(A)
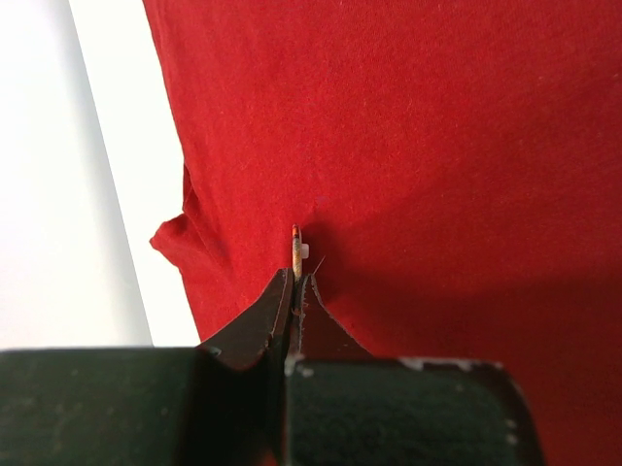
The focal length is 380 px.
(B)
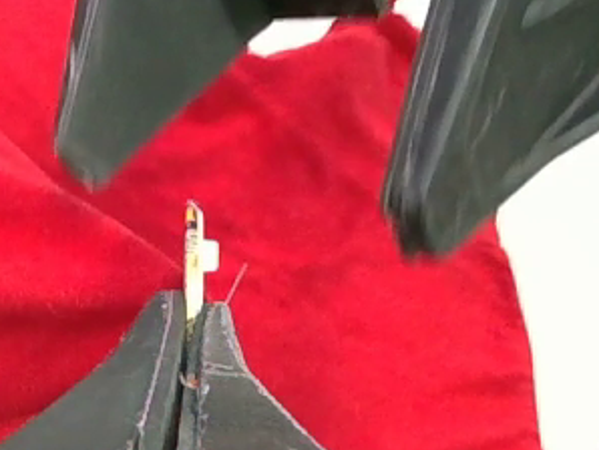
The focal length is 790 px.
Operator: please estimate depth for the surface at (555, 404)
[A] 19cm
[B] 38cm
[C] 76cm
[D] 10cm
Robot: [B]
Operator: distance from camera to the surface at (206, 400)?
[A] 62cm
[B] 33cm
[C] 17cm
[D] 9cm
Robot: [D]
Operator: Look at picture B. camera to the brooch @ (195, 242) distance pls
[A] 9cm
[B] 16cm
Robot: [B]
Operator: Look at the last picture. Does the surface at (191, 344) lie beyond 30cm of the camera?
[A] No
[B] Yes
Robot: [A]
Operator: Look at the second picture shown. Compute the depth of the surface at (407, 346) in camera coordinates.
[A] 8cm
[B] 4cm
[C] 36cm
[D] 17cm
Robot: [C]
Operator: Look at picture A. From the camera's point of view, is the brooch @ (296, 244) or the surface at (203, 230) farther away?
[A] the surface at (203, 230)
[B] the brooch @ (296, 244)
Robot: [A]
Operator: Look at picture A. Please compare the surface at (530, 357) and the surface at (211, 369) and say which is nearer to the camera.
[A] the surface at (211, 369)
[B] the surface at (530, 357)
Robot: [A]
